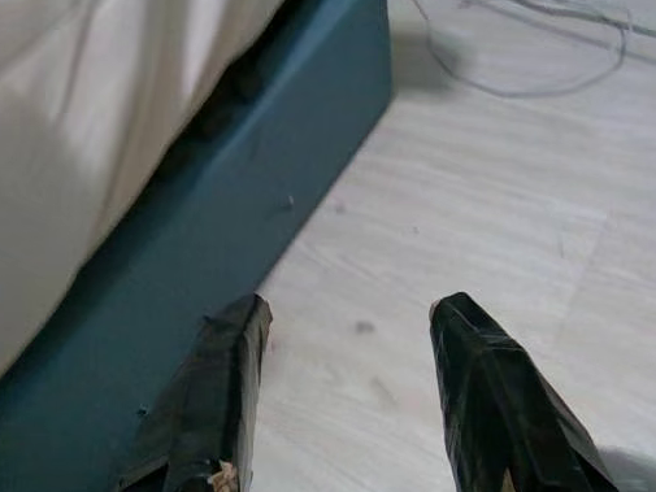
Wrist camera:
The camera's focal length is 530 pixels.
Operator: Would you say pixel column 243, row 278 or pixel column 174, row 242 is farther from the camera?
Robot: Pixel column 243, row 278.
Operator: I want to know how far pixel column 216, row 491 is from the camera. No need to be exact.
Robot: About 0.06 metres.
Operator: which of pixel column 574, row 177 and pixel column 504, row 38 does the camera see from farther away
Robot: Pixel column 504, row 38.
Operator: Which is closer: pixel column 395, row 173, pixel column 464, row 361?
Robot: Pixel column 464, row 361.
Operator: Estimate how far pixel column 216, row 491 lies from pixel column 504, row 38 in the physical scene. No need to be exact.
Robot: About 0.85 metres.
